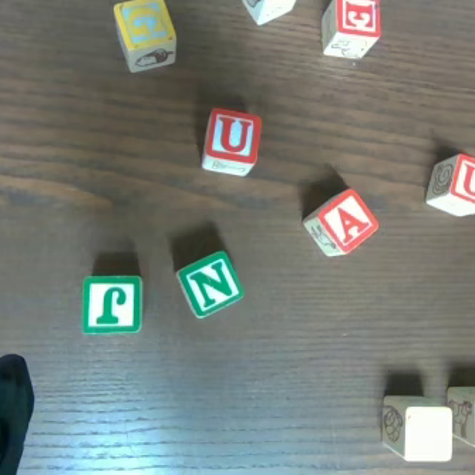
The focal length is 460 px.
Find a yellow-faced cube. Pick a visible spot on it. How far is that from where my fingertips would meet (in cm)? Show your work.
Where the fingertips would meet: at (250, 383), depth ≈ 9.5 cm
Yellow-faced cube: at (145, 29), depth ≈ 27.0 cm
Forward = object depth − fingertip depth = 27.0 − 9.5 = 17.5 cm
Right of the fingertips ≈ -6.3 cm
Down from the fingertips ≈ -14.5 cm
Total distance = √(forward² + right² + down²) = √(17.5² + (-6.3)² + (-14.5)²) = 23.6 cm
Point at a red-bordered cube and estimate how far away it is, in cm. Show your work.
Position in the image: (233, 127)
Edges: (207, 138), (257, 147)
Span in the image = √((257 − 207)² + (147 − 138)²) = 51 px
True span ≈ 3.0 cm
Distance from the camera = focal length × true span / span in the image = 460 × 3.0 / 51 = 27.1 cm
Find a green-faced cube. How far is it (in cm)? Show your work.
Position in the image: (209, 280)
Edges: (185, 296), (235, 273)
Span in the image = √((235 − 185)² + (296 − 273)²) = 55 px
True span ≈ 3.0 cm
Distance from the camera = focal length × true span / span in the image = 460 × 3.0 / 55 = 25.1 cm
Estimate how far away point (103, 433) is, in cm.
26.4
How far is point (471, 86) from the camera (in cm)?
34.7
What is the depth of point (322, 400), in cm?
29.1
